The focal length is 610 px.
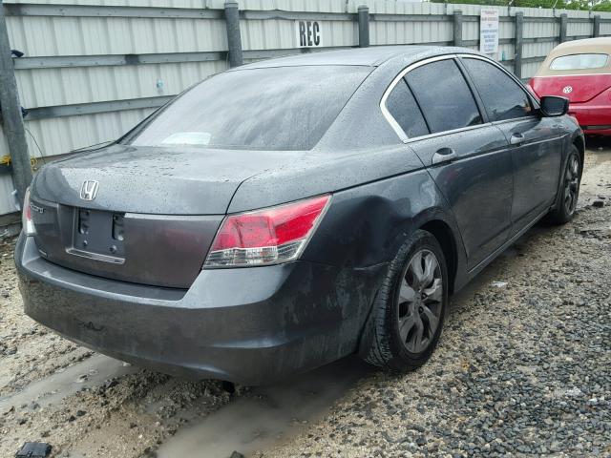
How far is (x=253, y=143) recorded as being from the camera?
2832 millimetres

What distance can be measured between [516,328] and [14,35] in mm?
5048

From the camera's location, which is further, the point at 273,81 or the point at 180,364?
the point at 273,81

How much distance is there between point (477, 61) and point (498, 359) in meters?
2.03

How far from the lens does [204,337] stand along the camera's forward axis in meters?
2.27

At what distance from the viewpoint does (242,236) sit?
88.2 inches

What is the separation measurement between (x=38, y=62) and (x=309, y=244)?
4.67 metres

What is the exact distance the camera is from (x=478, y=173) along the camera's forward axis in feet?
11.5

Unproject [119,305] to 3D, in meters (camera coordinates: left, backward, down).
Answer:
(0.73, -2.39, 0.30)

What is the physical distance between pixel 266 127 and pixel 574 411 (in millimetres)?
1892

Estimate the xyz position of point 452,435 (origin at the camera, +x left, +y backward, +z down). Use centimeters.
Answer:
(-62, -256, 87)

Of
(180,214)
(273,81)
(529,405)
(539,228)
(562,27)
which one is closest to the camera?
(180,214)

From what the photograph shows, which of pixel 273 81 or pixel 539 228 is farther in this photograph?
pixel 539 228

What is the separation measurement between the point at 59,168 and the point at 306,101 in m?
1.19

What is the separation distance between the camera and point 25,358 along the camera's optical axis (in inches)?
139

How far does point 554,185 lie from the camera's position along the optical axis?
191 inches

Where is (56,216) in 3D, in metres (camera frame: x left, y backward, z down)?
(1.08, -2.64, -0.06)

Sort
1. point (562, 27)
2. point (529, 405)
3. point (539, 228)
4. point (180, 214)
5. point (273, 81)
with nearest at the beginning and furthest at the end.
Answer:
point (180, 214)
point (529, 405)
point (273, 81)
point (539, 228)
point (562, 27)

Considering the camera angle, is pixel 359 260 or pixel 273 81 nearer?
pixel 359 260

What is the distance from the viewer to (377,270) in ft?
8.71

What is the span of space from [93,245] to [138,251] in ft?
0.92

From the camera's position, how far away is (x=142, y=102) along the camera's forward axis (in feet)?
22.5

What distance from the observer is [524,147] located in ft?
13.5
